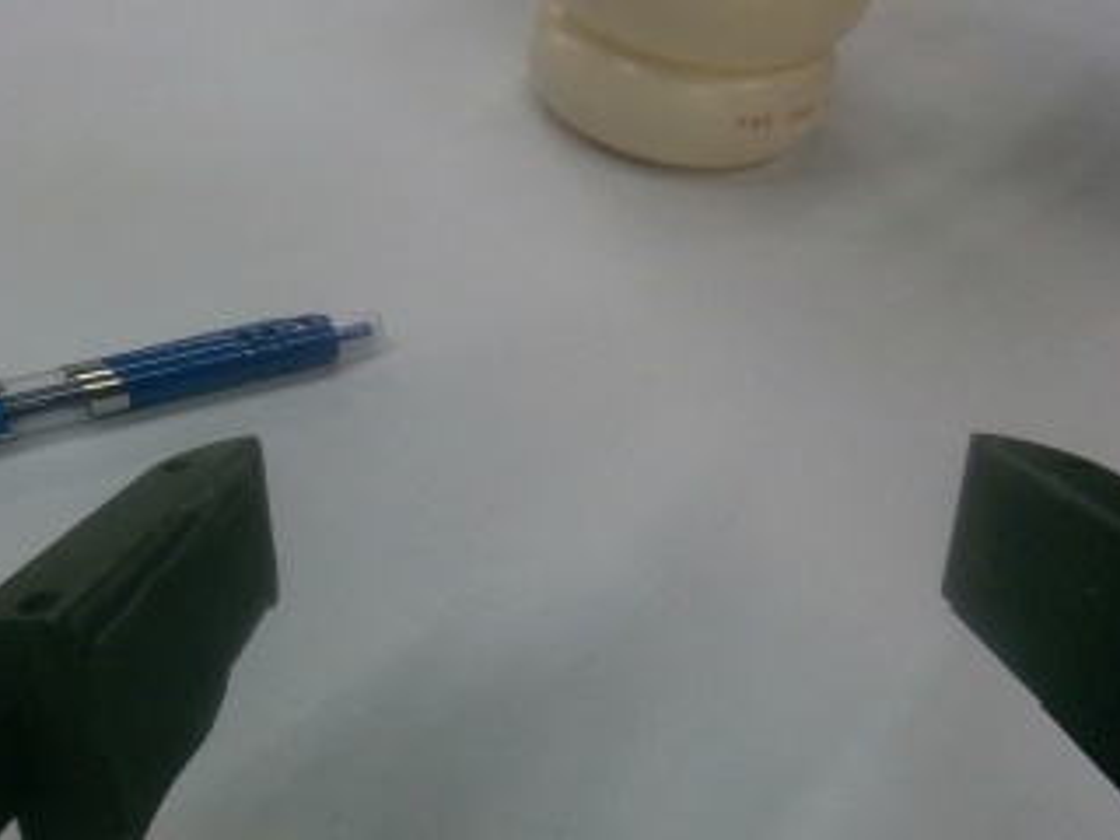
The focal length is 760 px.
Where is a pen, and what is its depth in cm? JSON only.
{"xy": [92, 386], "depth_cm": 15.1}
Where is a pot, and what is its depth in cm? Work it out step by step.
Pixel: (687, 106)
Opposite edges: (533, 84), (831, 84)
Size in pixels = 831 - 533 = 298 px
Physical size ≈ 9.2 cm
Depth = focal length × physical size / size in pixels = 760 × 9.2 / 298 = 23.5 cm
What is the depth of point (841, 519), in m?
0.160
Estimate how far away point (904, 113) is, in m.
0.288
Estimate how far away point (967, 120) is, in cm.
28.9
